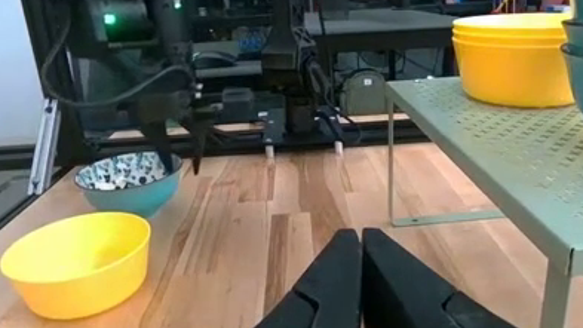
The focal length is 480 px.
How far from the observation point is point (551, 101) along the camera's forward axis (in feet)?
1.12

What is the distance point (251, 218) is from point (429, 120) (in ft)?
0.89

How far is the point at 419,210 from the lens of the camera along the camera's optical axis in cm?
54.1

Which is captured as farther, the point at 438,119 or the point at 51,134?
the point at 51,134

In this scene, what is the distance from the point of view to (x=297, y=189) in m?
0.62

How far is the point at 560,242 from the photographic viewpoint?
0.17 meters

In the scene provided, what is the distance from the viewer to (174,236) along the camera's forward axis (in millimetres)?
523

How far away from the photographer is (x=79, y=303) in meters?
0.39

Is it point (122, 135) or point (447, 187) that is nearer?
point (447, 187)

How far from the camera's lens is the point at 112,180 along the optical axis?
0.60 metres

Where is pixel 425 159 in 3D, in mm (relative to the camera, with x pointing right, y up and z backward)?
(193, 6, -684)

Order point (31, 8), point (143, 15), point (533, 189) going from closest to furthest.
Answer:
point (533, 189)
point (143, 15)
point (31, 8)

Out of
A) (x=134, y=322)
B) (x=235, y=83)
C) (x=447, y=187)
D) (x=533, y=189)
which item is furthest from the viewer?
(x=235, y=83)

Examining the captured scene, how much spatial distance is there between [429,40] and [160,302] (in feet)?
3.25

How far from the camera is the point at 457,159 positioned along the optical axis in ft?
0.92

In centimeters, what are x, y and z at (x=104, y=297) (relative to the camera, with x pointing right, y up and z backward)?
(-15.1, -10.8, -39.6)

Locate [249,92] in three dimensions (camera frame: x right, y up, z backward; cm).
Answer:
(-4.7, 8.2, -55.9)

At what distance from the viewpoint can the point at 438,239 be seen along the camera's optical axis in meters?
0.47

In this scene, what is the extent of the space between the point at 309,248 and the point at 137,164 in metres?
0.27

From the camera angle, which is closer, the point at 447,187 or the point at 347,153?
the point at 447,187

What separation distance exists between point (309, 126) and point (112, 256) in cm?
39.8

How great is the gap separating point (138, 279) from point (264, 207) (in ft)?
0.62

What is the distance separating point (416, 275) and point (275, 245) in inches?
16.48
